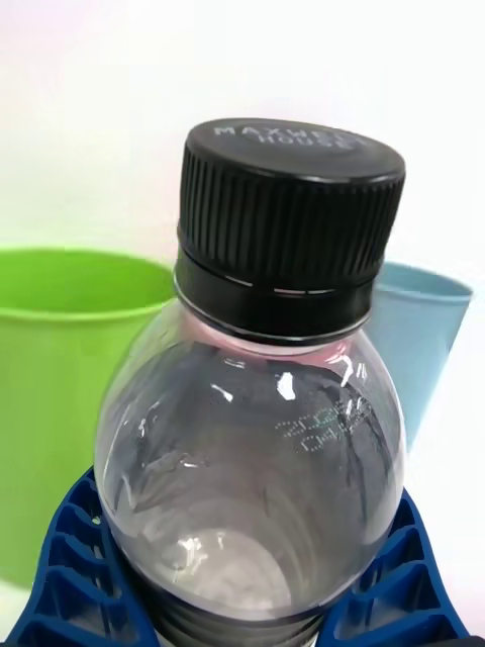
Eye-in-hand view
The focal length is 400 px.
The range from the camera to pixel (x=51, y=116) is 31.2 centimetres.
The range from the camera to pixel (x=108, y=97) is 32.4 centimetres.
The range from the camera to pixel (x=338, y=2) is 37.4 centimetres.
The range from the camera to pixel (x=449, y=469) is 49.9 centimetres.
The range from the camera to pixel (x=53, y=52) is 29.7 centimetres.
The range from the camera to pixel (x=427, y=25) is 42.4 centimetres.
